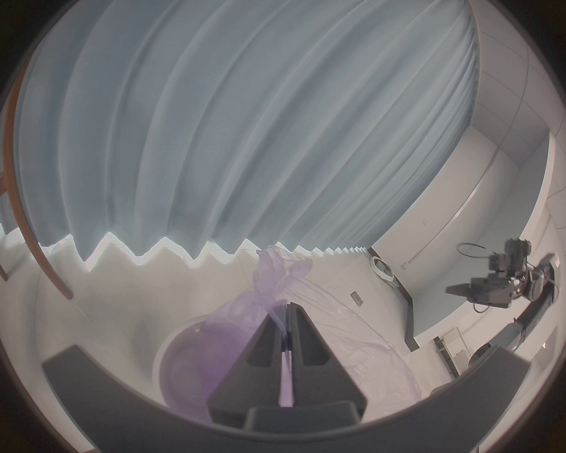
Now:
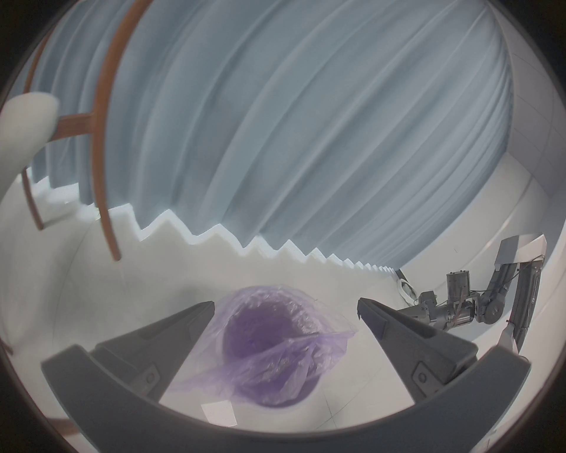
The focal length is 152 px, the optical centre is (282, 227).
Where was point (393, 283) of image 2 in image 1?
[366, 261]
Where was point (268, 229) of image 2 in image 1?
[219, 233]
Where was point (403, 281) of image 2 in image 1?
[376, 258]
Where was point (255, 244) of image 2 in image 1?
[208, 252]
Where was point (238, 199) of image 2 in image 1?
[177, 207]
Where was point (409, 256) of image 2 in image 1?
[379, 234]
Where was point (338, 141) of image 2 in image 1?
[280, 124]
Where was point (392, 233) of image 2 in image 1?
[357, 215]
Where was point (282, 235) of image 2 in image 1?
[235, 237]
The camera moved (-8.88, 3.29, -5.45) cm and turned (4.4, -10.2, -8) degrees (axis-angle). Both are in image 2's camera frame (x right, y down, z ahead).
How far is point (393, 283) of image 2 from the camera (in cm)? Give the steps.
In image 1: (366, 261)
Lens distortion: too large to triangulate
Depth ≈ 155.7 cm
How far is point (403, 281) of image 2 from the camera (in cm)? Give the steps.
In image 1: (376, 258)
Lens distortion: too large to triangulate
Depth ≈ 167.1 cm
